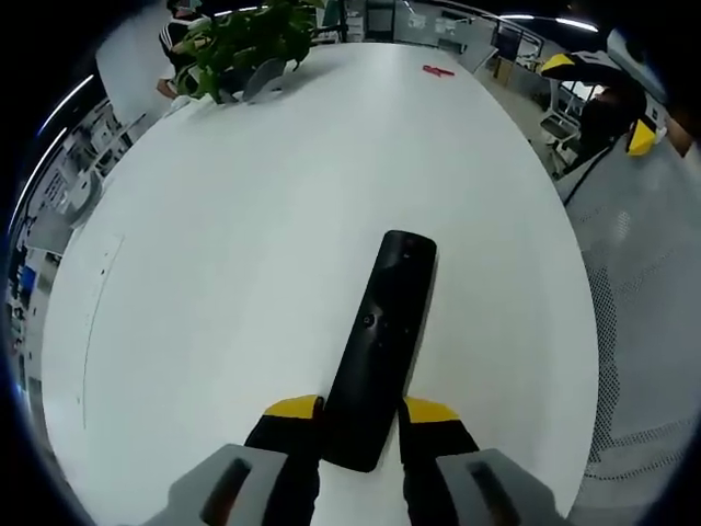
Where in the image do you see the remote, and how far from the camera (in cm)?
(382, 346), 11.9 cm

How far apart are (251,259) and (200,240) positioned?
2.73 inches

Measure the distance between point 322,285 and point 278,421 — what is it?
0.10 m

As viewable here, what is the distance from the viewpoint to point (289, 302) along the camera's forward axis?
152 mm

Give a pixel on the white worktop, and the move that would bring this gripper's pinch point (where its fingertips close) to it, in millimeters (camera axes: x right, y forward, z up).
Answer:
(252, 218), offset (-95, 60, 107)

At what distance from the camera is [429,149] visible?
0.732ft

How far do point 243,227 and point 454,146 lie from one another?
0.25m

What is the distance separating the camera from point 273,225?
18.0cm

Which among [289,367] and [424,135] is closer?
[289,367]

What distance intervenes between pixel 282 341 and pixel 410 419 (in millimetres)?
95

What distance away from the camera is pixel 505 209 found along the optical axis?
0.19 meters

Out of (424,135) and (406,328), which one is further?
(424,135)

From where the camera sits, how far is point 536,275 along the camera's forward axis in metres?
0.16

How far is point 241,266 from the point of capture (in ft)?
0.54

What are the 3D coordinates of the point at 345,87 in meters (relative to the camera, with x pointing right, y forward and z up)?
(-0.032, 0.323, 0.372)

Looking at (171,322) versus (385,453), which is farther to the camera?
(171,322)

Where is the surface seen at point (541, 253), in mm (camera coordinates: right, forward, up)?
(166, 166, 27)

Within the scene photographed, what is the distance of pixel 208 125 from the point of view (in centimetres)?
29.9

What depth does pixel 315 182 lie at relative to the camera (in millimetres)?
200
